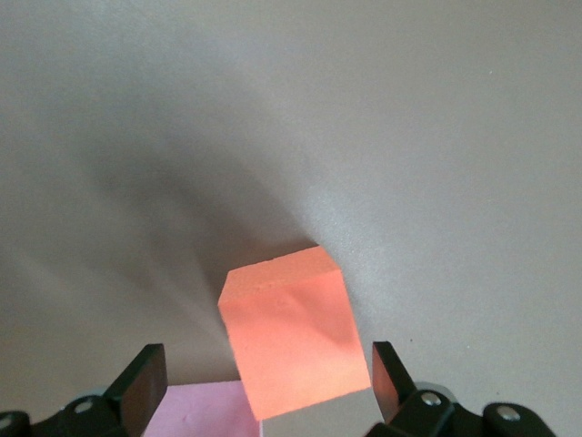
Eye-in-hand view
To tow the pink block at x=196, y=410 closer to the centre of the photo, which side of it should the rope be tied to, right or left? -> Right.
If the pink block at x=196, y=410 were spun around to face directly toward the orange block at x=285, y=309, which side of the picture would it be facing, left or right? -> Right.
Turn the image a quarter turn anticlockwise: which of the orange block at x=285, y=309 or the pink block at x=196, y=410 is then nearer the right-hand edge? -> The pink block.
